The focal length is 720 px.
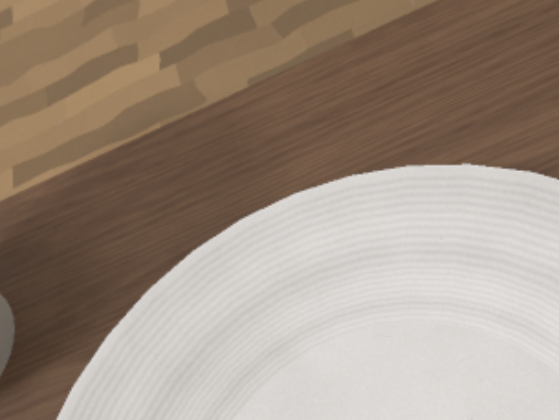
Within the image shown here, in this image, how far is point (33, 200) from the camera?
0.888 ft

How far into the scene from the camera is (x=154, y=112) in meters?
0.273

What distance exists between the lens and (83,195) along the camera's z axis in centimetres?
26.3

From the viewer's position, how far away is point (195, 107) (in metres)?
0.267

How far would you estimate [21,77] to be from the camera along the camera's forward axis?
1.029ft

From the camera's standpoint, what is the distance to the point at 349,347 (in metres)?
0.189
